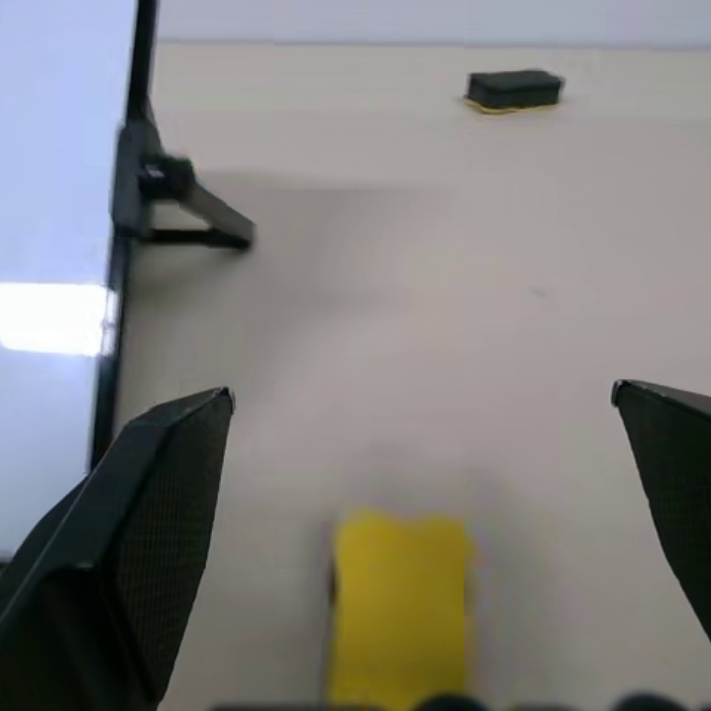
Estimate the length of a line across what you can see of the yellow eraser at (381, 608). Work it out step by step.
Physical span ≈ 3.2 cm
Endpoints: (331, 606), (467, 614)
Apparent span = √((467 - 331)² + (614 - 606)²) = 136 px
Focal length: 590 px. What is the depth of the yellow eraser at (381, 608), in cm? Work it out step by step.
Depth = focal length × physical span / apparent span = 590 × 3.2 / 136 = 13.9 cm
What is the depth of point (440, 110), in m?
0.414
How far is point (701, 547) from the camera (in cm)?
7.8
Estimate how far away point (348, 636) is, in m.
0.132
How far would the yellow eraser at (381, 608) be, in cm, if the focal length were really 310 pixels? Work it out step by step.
Depth = focal length × physical span / apparent span = 310 × 3.2 / 136 = 7.3 cm
